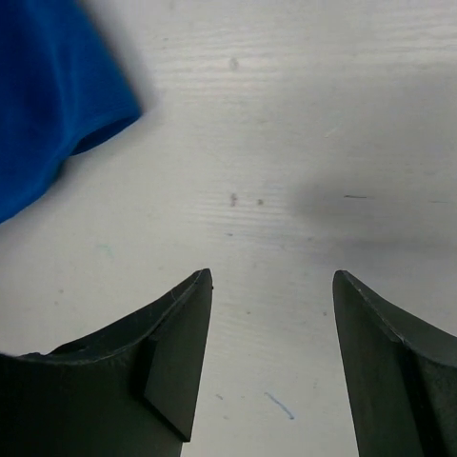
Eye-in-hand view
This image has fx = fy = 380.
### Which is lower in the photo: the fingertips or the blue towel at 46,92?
In the photo, the fingertips appear lower than the blue towel at 46,92.

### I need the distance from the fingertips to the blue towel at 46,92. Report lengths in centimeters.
Straight-line range from the fingertips to the blue towel at 46,92: 16.5 centimetres.

